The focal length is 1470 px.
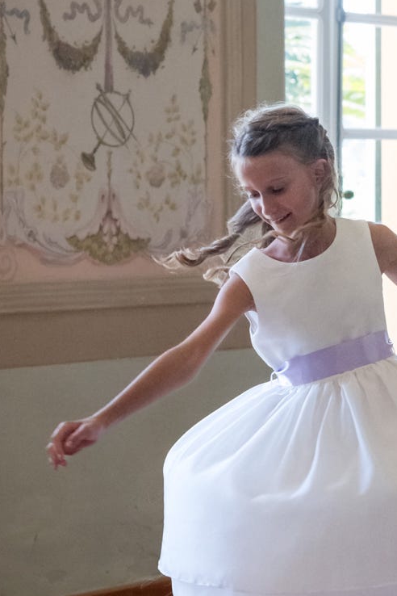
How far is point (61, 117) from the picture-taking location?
3.62 m

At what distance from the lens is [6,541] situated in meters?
3.54

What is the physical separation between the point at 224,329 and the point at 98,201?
4.73ft

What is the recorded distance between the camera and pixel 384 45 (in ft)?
16.1

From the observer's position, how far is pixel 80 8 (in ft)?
12.0

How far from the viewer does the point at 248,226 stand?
8.26 feet

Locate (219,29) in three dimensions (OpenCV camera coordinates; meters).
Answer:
(0.05, -0.72, 3.91)

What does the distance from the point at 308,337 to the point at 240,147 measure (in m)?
0.32

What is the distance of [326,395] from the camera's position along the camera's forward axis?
2295 mm

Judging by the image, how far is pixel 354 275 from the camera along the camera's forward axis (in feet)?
7.77

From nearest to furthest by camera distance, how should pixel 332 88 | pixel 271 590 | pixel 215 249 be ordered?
pixel 271 590
pixel 215 249
pixel 332 88

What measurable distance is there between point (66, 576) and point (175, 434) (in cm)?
47

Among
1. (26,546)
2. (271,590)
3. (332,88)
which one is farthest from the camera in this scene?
(332,88)

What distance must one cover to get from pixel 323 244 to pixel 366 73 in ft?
8.40

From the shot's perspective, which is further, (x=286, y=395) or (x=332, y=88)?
(x=332, y=88)

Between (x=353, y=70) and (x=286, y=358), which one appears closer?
(x=286, y=358)

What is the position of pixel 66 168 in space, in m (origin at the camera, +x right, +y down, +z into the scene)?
(-0.32, -0.32, 3.64)

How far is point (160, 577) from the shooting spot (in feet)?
12.6

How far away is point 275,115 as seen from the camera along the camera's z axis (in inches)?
91.4

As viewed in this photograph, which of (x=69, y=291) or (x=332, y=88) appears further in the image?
(x=332, y=88)

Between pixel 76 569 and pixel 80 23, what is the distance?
4.44 ft

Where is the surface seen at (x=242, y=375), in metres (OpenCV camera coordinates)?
(0.12, 0.21, 4.01)

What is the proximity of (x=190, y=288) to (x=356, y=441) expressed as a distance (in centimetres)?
171
